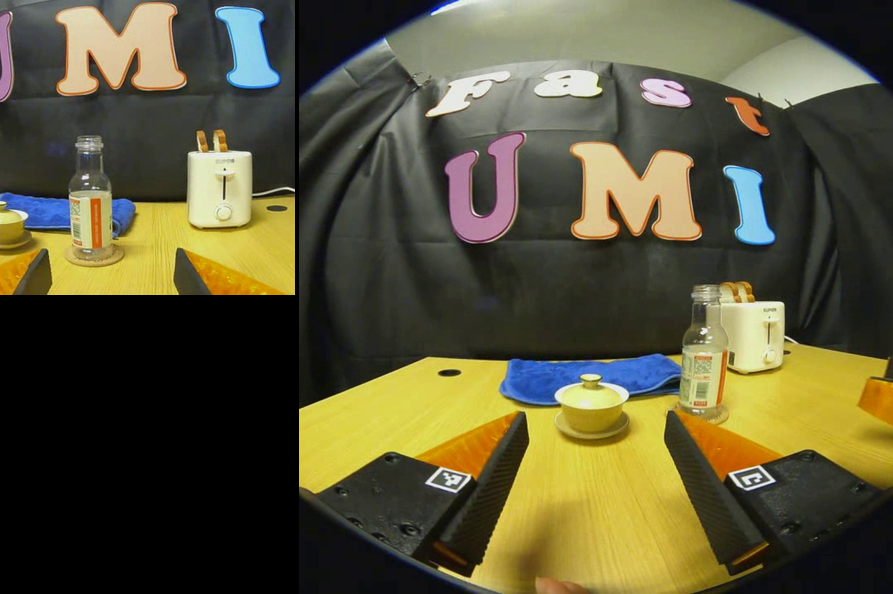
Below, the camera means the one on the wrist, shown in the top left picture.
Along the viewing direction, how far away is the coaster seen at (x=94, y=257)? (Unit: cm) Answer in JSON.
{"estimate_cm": 36.8}
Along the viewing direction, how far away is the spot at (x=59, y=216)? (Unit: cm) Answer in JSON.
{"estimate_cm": 52.1}
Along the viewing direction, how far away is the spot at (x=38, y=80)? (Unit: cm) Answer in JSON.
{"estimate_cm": 73.9}
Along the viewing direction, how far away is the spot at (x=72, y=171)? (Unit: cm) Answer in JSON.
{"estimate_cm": 76.6}
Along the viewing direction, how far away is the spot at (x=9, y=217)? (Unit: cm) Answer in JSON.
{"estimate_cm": 36.6}
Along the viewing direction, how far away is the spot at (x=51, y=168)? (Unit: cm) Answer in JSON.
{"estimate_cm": 76.7}
